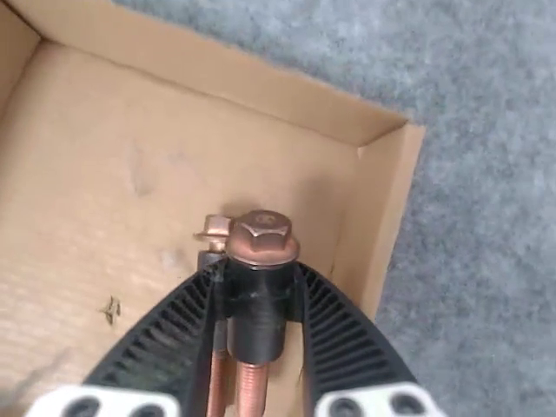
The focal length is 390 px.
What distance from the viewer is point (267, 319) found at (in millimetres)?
114

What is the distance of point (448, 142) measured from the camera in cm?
17.0

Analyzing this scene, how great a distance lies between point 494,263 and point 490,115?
0.06m

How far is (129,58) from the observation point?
151 millimetres

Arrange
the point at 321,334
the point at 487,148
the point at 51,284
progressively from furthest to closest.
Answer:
the point at 487,148, the point at 51,284, the point at 321,334

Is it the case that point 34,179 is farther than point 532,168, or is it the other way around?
point 532,168

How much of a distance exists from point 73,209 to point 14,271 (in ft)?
0.10

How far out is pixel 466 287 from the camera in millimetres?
164

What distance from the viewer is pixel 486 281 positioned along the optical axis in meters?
0.17

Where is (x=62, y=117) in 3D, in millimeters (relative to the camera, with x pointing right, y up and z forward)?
(-89, 36, 156)

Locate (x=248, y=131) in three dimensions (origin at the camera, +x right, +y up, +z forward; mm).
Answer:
(-16, 32, 159)

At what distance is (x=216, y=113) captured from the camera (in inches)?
6.27

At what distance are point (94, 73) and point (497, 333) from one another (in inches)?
7.74

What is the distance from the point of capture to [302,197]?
0.16m

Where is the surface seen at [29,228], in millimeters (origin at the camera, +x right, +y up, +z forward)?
(-99, -8, 151)

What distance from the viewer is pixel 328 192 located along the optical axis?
16.0 centimetres

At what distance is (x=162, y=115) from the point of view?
6.21 inches

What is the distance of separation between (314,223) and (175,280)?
59 millimetres

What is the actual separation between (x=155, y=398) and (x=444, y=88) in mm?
161

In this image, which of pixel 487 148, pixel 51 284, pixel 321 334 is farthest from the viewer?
pixel 487 148

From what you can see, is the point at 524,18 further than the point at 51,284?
Yes

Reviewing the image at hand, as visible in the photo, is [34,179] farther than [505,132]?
No

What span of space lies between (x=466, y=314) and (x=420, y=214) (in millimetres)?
45
